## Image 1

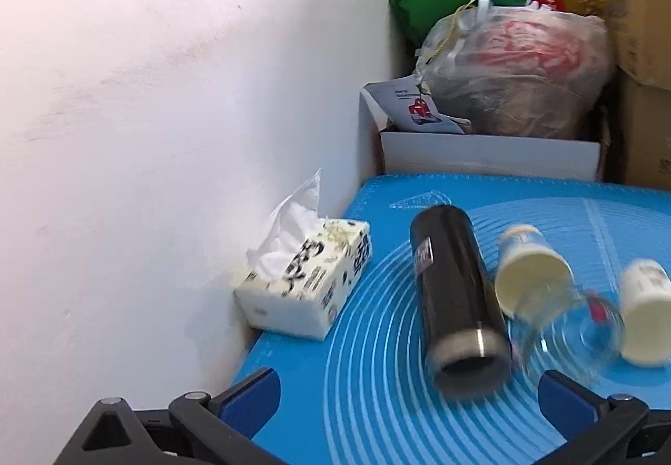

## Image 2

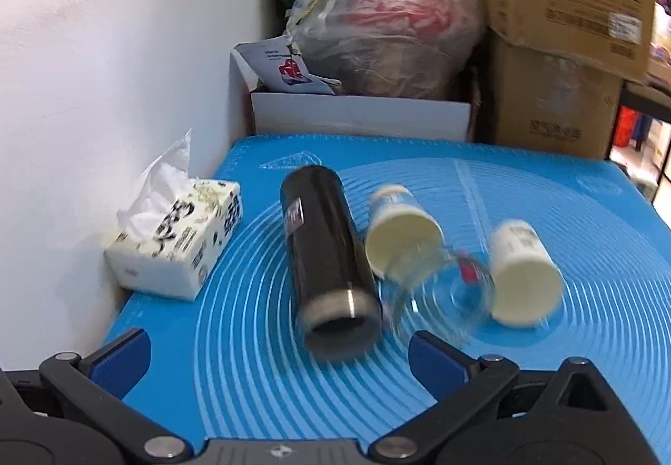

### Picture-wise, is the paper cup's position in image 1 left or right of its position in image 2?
Right.

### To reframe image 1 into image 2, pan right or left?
Right.

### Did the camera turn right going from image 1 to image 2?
Yes.

